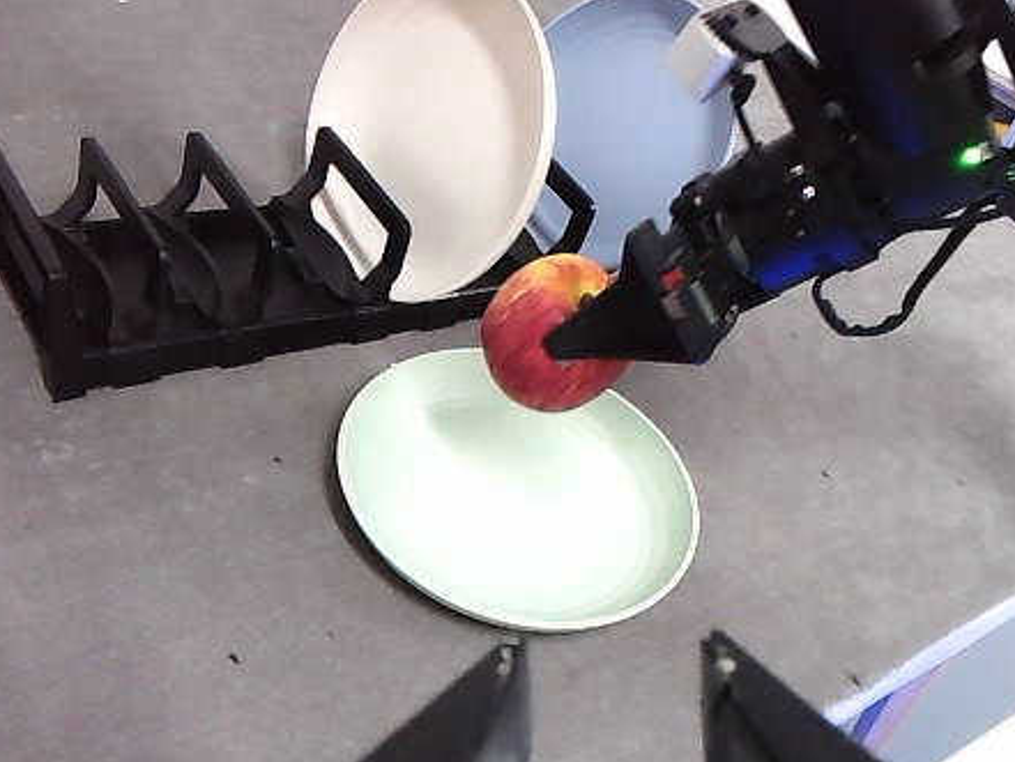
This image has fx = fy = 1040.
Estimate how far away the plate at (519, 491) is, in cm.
54.6
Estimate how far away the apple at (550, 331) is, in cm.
52.7
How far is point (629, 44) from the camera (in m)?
0.72
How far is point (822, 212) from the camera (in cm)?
44.1
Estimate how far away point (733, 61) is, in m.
0.43
